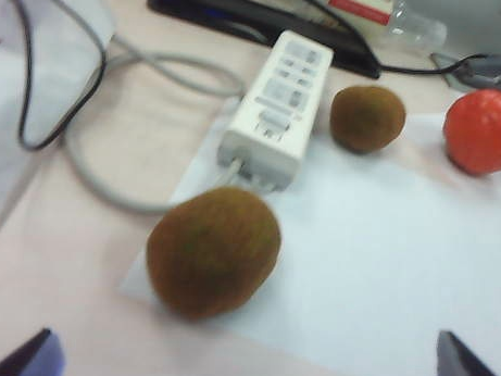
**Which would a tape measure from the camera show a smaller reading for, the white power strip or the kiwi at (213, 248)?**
the kiwi

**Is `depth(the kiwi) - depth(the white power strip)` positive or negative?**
negative

